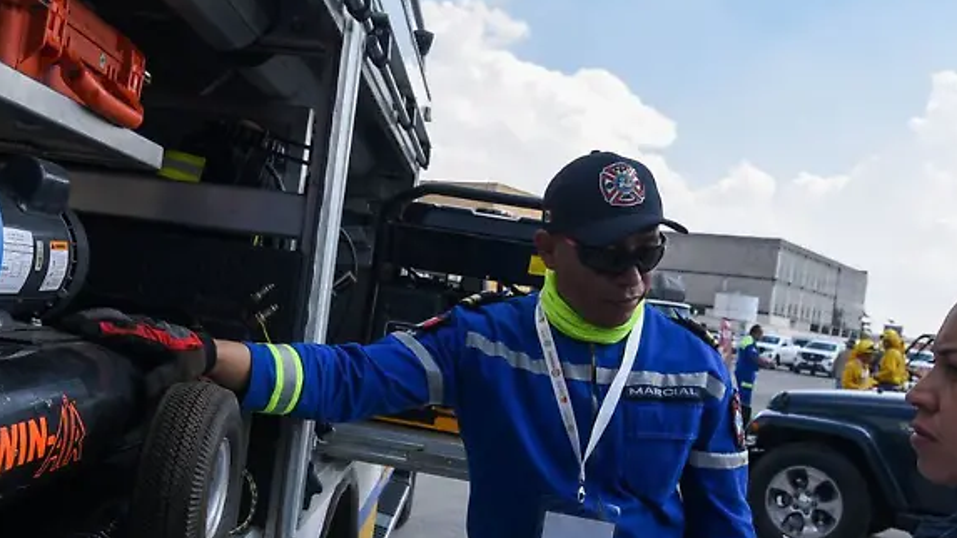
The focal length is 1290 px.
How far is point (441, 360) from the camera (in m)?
2.37
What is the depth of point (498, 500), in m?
2.34
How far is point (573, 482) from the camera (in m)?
2.27
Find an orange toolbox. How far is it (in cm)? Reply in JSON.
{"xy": [62, 42], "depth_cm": 175.4}
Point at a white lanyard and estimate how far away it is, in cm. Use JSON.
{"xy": [568, 403], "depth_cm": 227.6}
